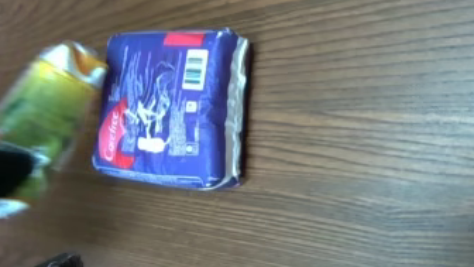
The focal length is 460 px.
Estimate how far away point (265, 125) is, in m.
0.41
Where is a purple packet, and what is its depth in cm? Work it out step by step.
Position in the image: (177, 74)
Edge pixels: (165, 185), (174, 33)
Apparent size = √((174 - 165)² + (185 - 33)²) = 152 px
Real size ≈ 12.6 cm
Distance = focal length × real size / apparent size = 460 × 12.6 / 152 = 38.1 cm
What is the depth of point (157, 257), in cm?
43.5
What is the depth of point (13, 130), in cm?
35.4
